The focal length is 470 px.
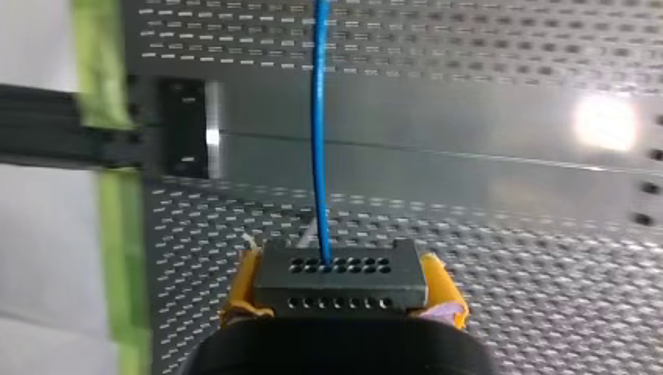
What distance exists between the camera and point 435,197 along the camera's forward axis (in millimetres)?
460

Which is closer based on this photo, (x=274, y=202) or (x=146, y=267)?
(x=274, y=202)

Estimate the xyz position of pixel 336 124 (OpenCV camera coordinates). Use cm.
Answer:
(0.3, -7.4, 45.6)

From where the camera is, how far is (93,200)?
51.8cm

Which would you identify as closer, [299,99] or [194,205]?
[299,99]

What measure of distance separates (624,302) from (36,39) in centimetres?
63.9

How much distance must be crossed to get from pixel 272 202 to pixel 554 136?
0.276 metres

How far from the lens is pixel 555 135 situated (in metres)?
0.429

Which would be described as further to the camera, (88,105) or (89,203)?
(89,203)

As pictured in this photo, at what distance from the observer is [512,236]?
0.459 metres

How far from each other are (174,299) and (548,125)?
1.408 ft

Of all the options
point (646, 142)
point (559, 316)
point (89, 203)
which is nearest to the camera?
point (646, 142)

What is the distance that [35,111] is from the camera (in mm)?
502

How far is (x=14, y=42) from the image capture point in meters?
0.482

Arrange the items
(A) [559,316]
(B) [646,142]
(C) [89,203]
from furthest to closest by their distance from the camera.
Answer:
(C) [89,203] > (A) [559,316] > (B) [646,142]

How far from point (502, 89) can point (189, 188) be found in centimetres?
32.4

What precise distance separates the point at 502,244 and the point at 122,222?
0.402 metres

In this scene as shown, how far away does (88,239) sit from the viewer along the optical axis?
53.2cm

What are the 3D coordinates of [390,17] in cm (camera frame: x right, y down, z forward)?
(5.1, -16.4, 42.4)

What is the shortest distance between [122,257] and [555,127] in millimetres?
468

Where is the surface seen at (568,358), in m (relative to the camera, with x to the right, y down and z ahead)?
(0.239, 0.161, 0.481)

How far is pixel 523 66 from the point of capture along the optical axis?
0.418 meters

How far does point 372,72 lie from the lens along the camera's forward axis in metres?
0.439
